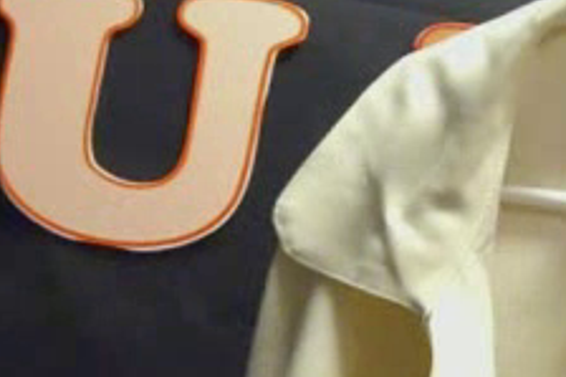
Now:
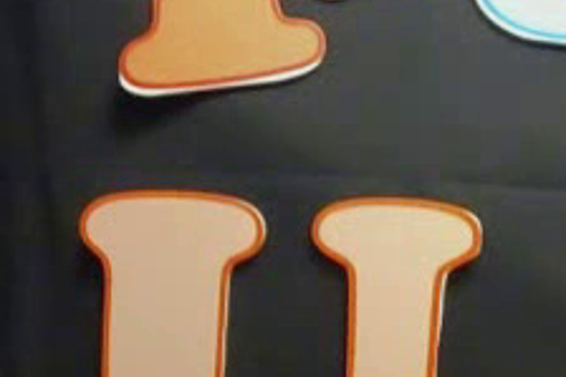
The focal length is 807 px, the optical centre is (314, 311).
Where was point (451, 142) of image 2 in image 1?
out of view
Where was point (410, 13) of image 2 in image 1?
out of view
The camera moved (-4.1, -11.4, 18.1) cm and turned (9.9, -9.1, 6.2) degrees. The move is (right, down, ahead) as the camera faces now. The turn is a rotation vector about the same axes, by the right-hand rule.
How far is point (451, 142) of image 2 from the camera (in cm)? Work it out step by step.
Match in image 1: out of view, so can't triangulate
Depth ≈ 66.4 cm
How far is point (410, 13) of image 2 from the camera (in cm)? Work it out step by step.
Match in image 1: out of view, so can't triangulate
Depth ≈ 67.8 cm
